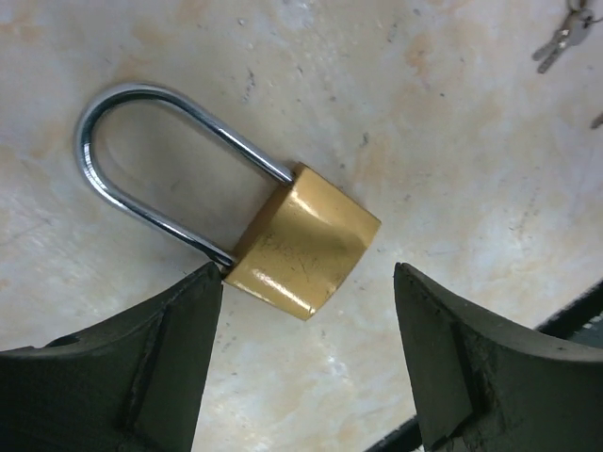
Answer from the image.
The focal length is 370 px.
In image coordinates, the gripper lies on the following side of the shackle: right.
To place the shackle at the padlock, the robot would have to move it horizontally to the right in the image.
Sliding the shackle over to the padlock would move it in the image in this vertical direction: down.
